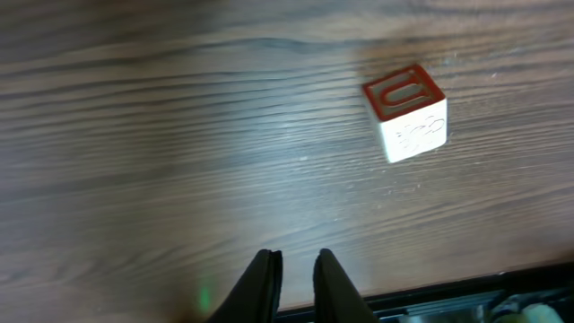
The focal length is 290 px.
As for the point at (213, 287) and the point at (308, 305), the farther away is the point at (308, 305).
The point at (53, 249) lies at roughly 8.6 inches from the camera.
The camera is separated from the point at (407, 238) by 11.0 inches.
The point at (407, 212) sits 9.7 inches from the camera.
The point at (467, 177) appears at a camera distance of 8.7 inches.
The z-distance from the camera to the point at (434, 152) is 7.7 inches.
